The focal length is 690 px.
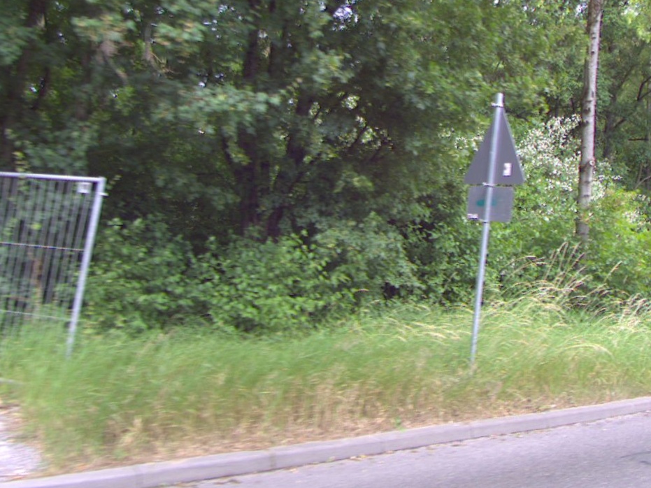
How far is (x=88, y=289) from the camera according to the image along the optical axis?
6.84m

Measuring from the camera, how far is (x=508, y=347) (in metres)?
7.59

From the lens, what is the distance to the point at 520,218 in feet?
40.3

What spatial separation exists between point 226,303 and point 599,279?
6310 mm

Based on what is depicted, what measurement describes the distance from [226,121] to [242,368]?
105 inches

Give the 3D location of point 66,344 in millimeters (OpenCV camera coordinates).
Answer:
(-2167, 802, 5611)

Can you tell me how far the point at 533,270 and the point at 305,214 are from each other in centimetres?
502

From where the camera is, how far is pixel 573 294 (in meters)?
12.2

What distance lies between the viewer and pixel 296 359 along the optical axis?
224 inches

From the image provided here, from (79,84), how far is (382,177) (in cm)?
398

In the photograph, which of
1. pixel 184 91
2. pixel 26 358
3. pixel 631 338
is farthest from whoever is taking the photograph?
pixel 631 338

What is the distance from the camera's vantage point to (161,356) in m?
5.70

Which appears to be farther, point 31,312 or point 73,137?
point 73,137

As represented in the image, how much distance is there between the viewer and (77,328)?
5.88 metres

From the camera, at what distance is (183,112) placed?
6.08 meters

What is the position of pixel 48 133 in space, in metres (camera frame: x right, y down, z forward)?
(-2.84, -1.09, 6.94)

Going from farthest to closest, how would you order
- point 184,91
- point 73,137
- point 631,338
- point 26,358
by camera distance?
point 631,338 → point 73,137 → point 184,91 → point 26,358

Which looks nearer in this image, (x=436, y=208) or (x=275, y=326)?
(x=275, y=326)

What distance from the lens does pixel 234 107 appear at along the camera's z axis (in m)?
6.37

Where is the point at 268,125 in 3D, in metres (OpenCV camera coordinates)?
(-0.68, -1.32, 8.04)

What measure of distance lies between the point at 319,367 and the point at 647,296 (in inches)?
329

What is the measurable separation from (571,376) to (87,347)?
197 inches
